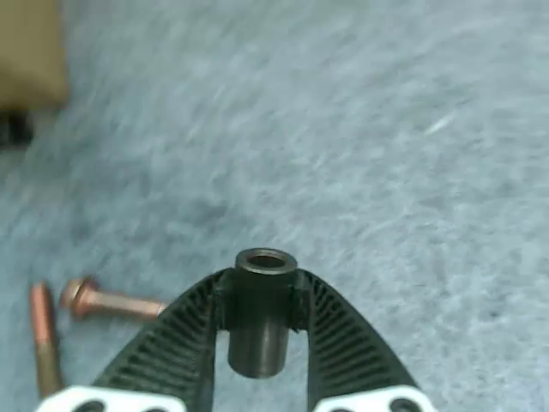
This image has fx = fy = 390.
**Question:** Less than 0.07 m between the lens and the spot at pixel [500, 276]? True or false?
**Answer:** False

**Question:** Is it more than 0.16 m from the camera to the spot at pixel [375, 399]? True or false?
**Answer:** False

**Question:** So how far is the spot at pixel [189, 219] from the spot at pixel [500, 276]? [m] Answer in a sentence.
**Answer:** The Euclidean distance from the spot at pixel [189, 219] to the spot at pixel [500, 276] measures 0.142 m.

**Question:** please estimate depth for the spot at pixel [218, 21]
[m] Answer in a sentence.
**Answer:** Seen from the camera, the spot at pixel [218, 21] lies at a depth of 0.189 m.

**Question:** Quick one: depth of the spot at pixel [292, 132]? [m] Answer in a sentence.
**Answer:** The spot at pixel [292, 132] appears at a camera distance of 0.182 m.

